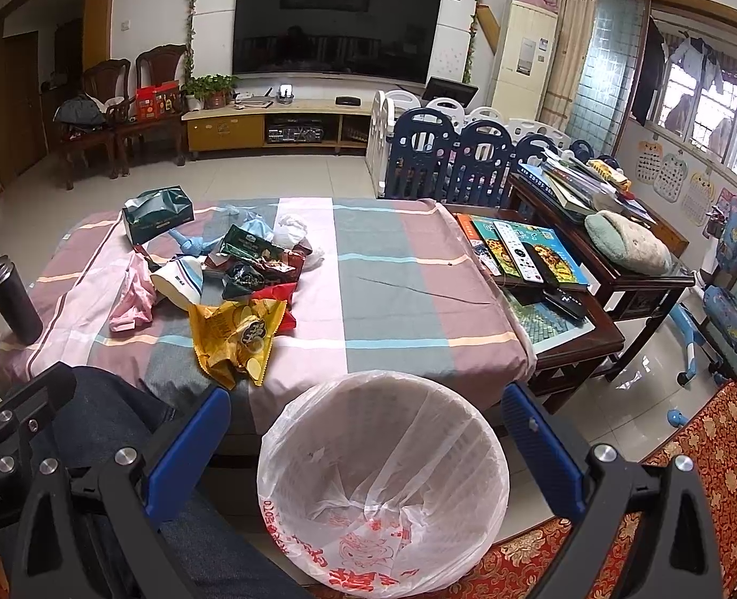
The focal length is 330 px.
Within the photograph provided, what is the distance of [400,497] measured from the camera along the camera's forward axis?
0.461 meters

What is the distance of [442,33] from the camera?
2103 mm

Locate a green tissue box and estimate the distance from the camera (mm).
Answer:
[157, 215], 574 mm

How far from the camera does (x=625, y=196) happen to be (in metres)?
0.768

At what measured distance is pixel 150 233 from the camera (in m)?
0.575

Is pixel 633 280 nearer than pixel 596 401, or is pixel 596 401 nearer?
pixel 633 280

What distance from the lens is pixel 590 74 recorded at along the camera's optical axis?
6.342ft

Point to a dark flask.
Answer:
[14, 300]

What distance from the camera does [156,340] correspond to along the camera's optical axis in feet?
1.339

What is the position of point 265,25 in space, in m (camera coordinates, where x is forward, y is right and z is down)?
(1.841, -0.821, -2.174)

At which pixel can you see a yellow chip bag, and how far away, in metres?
[235,337], 0.375 metres

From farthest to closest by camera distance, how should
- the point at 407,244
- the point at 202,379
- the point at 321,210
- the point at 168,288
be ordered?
the point at 321,210, the point at 407,244, the point at 168,288, the point at 202,379

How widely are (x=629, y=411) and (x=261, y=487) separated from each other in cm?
132.5

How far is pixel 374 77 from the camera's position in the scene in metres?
2.335

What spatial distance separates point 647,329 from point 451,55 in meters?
2.693

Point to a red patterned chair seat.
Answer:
[718,458]

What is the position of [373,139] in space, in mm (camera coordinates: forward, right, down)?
(2089, 32, -1103)

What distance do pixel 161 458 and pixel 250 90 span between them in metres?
2.979

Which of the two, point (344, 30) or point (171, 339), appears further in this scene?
point (344, 30)

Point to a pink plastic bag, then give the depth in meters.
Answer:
(131, 295), 0.412 meters

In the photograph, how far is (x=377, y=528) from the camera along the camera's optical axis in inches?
16.43

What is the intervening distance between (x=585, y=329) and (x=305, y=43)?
275.3cm
